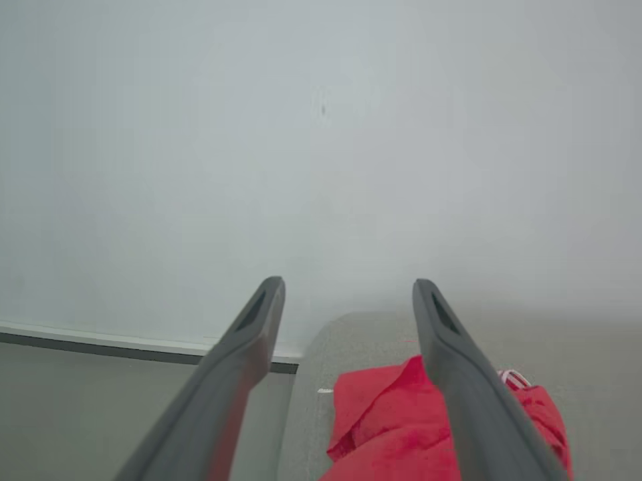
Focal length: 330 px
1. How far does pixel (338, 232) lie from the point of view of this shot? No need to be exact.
Estimated at 0.56 m.
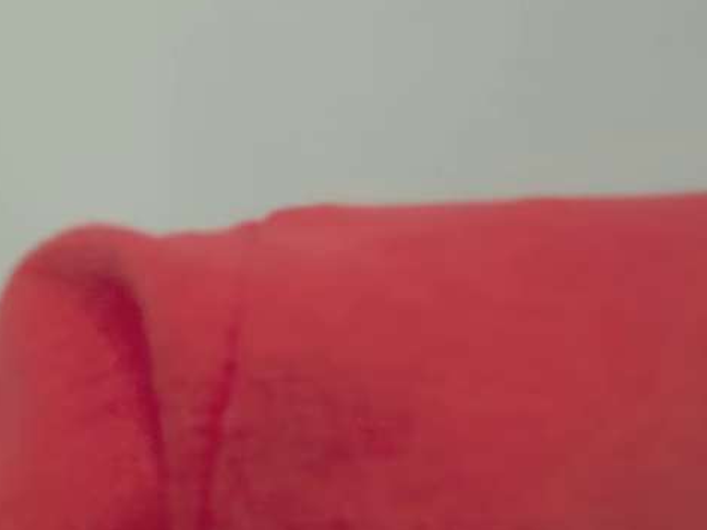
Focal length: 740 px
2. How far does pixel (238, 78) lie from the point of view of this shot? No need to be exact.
Estimated at 0.59 m.
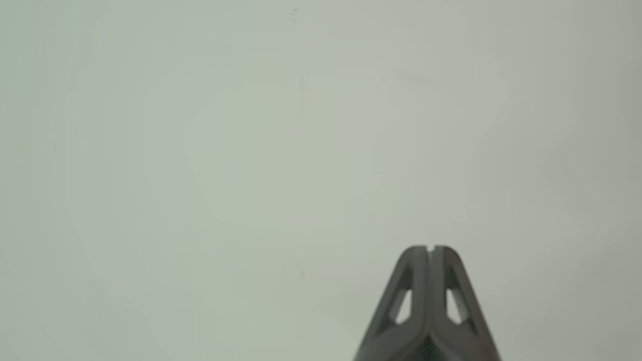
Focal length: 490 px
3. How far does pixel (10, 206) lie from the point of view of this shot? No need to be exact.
Estimated at 0.67 m.
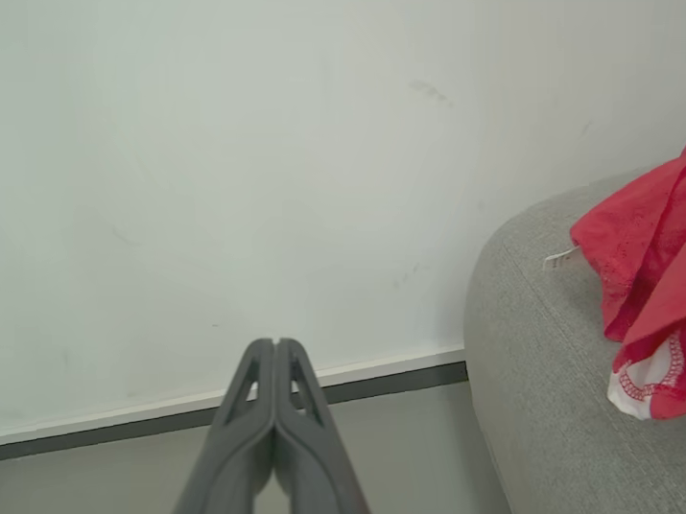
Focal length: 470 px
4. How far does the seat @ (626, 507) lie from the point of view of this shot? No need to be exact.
Estimated at 0.23 m.
